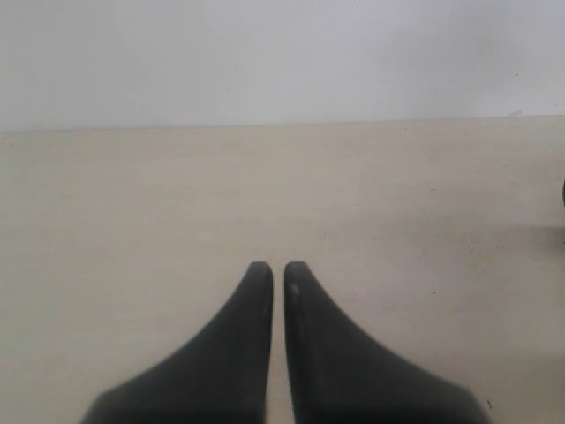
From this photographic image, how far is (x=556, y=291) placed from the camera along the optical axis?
372mm

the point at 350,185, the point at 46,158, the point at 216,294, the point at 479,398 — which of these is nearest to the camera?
the point at 479,398

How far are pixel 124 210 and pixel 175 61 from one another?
0.834 ft

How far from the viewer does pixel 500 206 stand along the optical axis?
1.584 feet

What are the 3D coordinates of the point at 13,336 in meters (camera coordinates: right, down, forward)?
(-0.215, 0.116, 0.353)

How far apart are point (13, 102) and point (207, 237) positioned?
435 mm

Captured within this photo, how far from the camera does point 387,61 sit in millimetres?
641

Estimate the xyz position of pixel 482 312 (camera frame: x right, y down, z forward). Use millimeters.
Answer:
(164, 97, 356)

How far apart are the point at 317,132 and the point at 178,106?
22.0 centimetres

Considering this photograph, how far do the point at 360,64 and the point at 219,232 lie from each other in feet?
1.14

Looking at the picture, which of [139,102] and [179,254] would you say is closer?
[179,254]

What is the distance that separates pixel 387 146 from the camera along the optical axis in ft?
2.03

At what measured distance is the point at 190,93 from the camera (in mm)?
666

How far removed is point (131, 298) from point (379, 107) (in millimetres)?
469

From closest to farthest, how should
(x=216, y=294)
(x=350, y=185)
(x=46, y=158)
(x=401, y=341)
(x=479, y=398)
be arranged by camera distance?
(x=479, y=398)
(x=401, y=341)
(x=216, y=294)
(x=350, y=185)
(x=46, y=158)

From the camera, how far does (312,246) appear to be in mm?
435

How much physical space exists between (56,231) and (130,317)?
0.17 m

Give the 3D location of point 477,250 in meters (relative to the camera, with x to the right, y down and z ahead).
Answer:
(0.189, 0.056, 0.421)

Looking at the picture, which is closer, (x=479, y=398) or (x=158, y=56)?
(x=479, y=398)

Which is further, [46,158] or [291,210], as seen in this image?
[46,158]

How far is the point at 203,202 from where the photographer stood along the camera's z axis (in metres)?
0.51

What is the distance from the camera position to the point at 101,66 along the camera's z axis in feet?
2.10

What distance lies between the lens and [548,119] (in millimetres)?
672
